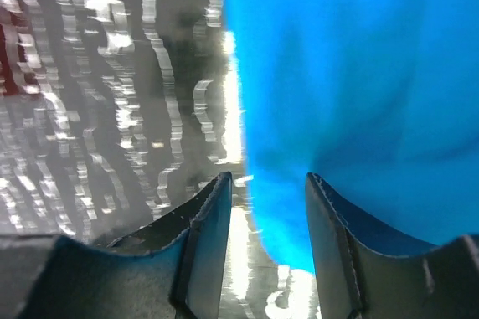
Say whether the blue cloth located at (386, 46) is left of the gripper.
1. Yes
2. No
2
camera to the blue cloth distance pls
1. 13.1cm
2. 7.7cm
1
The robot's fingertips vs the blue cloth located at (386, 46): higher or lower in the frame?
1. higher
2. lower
2
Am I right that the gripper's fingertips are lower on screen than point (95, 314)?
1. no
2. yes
1
